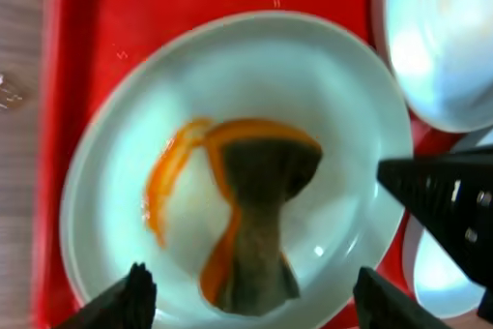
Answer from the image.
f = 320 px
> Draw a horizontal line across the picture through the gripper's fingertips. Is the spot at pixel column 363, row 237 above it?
Yes
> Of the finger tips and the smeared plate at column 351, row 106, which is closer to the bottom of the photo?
The finger tips
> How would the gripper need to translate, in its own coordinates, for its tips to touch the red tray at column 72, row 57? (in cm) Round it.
Left 7 cm / up 6 cm / forward 6 cm
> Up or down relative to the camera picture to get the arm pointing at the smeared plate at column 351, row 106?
Up
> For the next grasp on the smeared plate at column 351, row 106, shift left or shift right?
Right
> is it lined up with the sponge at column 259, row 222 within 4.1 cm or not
Yes
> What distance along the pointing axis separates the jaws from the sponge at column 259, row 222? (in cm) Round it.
6 cm
